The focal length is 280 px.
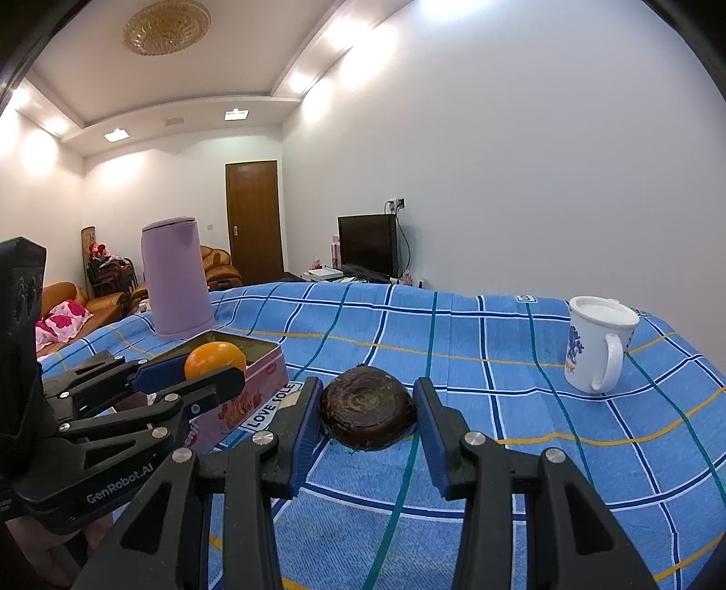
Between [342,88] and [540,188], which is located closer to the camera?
[540,188]

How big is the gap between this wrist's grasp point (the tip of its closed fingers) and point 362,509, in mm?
104

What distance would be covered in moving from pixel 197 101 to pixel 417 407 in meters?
4.14

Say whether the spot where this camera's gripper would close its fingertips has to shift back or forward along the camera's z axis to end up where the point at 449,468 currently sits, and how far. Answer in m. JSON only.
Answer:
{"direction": "back", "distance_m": 0.060}

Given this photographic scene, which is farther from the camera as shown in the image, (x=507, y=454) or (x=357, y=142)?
(x=357, y=142)

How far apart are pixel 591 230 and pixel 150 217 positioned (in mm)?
4952

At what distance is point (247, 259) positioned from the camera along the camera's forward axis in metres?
4.17

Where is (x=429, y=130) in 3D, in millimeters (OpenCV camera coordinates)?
(398, -1167, 1474)

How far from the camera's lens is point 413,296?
1.487 feet

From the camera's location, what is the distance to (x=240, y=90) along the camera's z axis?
2.53 metres

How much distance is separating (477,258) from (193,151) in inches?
173.82

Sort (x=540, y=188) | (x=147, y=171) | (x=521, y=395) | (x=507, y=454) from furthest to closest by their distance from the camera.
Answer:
(x=147, y=171) > (x=540, y=188) > (x=521, y=395) > (x=507, y=454)

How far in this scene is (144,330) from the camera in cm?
46.5

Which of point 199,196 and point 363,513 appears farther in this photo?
point 199,196

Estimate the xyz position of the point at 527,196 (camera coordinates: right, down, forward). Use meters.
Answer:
(0.771, -0.554, 1.088)

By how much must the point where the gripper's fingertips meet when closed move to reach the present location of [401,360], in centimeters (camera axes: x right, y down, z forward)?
(4.4, 2.5, 22.9)

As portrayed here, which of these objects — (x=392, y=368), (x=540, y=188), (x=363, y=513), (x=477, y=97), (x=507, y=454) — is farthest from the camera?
(x=477, y=97)

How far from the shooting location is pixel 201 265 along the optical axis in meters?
0.49

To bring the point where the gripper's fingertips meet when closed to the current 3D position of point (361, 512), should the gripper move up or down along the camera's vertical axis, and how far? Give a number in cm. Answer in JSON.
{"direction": "down", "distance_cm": 10.1}

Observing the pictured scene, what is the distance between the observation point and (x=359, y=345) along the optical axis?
0.40 meters

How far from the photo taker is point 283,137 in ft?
12.41

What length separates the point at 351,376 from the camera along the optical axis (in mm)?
119

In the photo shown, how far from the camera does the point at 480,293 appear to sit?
4.845ft

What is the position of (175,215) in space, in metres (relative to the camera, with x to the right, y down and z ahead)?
(-2.945, -1.497, 3.360)

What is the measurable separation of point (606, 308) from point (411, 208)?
171.1cm

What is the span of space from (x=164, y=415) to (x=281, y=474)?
6.8 centimetres

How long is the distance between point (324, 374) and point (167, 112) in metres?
4.31
